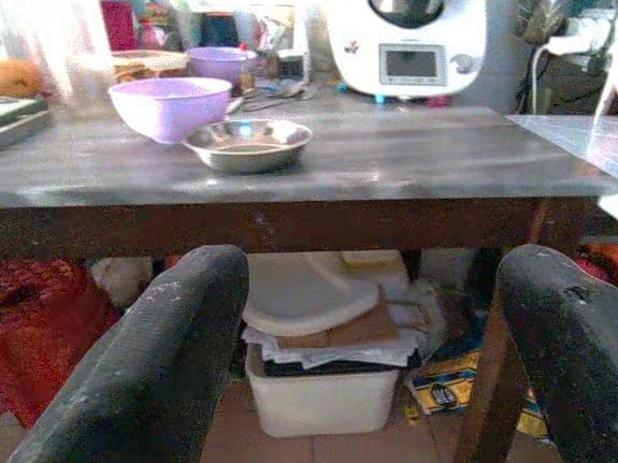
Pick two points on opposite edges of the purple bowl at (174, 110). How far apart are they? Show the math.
True size: about 12.6 cm
Opposite edges: (116, 110), (225, 110)
Size in pixels = 225 - 116 = 109 px
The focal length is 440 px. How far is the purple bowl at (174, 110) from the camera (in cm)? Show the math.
Depth = focal length * true size / size in pixels = 440 * 12.6 / 109 = 50.9 cm
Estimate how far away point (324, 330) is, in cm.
92.2
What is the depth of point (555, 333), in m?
0.075
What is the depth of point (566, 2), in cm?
86.7
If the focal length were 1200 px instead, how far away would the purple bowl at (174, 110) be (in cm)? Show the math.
Depth = focal length * true size / size in pixels = 1200 * 12.6 / 109 = 138.7 cm
